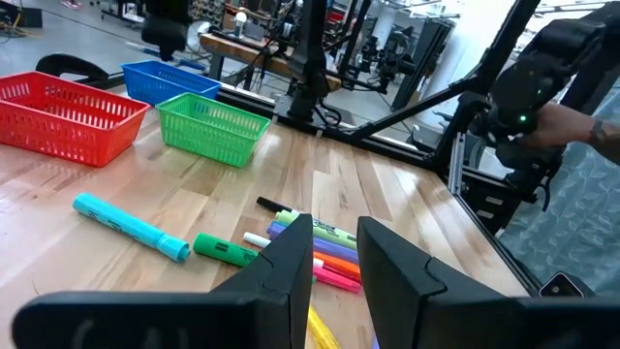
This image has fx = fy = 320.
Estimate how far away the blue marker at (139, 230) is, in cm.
31.5
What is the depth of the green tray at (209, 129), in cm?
45.3
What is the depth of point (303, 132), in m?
0.75
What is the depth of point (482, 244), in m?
0.53
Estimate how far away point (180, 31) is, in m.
0.49
